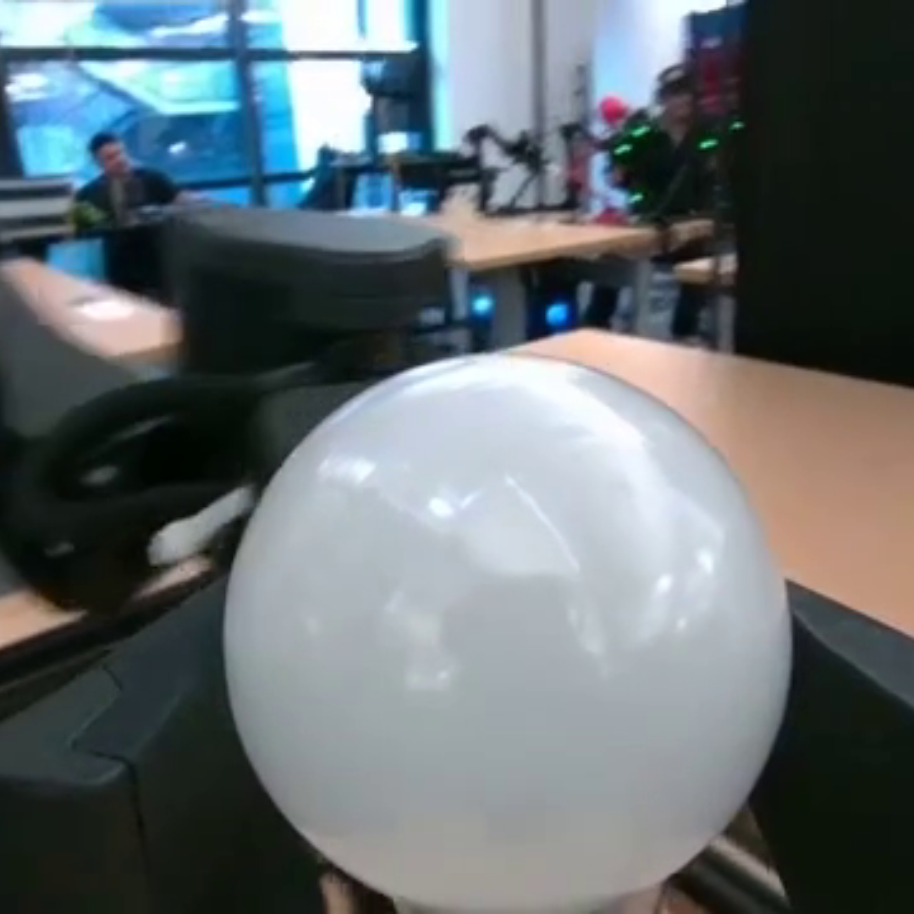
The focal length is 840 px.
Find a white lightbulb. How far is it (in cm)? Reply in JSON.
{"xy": [509, 610], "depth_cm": 7.0}
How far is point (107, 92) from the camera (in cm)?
433.6
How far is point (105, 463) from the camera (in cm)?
24.8
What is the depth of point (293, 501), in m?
0.08
